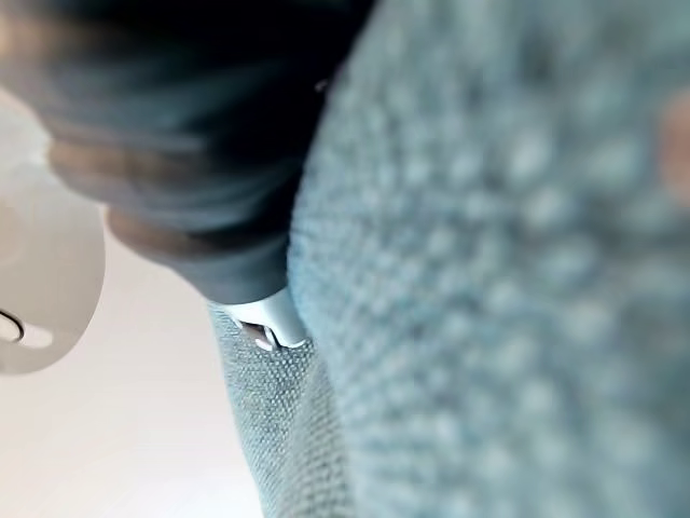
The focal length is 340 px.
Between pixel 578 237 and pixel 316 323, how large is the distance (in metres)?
0.049

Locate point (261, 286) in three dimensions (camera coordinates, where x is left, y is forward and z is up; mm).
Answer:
(17, 86, -3)

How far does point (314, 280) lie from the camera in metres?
0.071

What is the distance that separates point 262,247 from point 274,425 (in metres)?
0.062

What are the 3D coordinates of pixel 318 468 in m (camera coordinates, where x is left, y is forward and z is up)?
(0.002, 0.063, -0.036)

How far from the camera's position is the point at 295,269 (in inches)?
3.15

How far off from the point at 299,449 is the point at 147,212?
2.29 inches

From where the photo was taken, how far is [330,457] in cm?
6.0

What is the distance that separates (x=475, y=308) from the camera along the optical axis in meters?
0.037

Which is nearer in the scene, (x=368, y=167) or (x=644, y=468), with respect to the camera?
(x=644, y=468)

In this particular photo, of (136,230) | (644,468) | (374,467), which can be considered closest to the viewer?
(644,468)

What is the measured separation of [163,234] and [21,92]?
31 mm

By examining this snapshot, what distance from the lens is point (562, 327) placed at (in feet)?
0.106

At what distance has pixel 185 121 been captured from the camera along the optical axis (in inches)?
2.03

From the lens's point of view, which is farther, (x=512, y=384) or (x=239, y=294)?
(x=239, y=294)

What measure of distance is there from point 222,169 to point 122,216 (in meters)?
0.032

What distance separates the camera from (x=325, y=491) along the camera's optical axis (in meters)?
0.061

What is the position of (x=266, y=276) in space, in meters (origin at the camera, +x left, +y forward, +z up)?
(0.016, 0.085, 0.000)

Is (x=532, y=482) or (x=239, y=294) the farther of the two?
(x=239, y=294)

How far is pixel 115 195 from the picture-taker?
0.211 ft

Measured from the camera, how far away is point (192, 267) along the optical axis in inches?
3.05

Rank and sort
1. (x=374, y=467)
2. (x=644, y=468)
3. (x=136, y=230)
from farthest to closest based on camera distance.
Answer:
(x=136, y=230) → (x=374, y=467) → (x=644, y=468)
